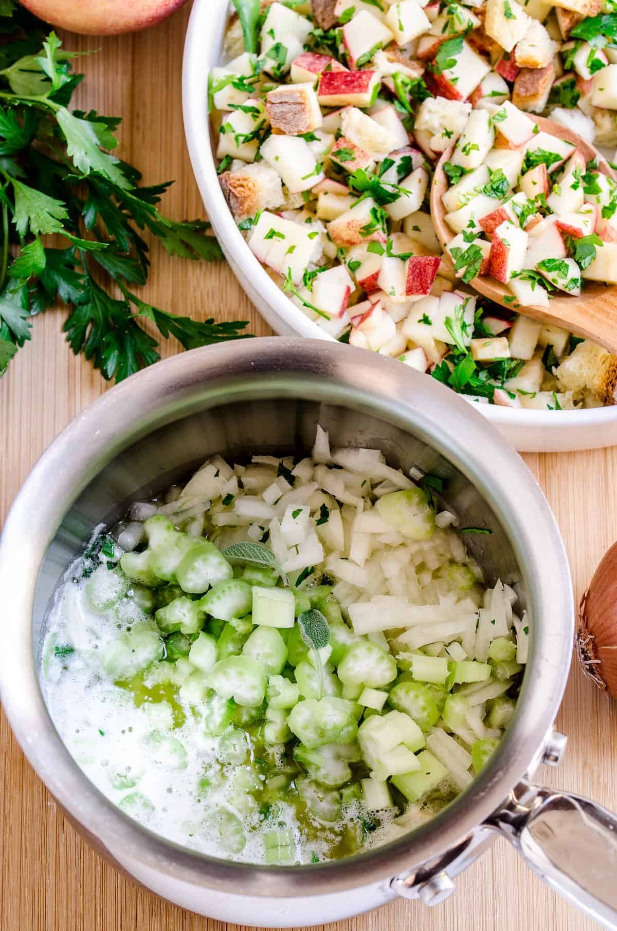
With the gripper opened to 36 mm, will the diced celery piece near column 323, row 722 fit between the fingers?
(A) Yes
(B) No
A
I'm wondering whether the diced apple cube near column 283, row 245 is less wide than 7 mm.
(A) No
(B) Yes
A
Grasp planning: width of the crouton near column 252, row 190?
20 mm
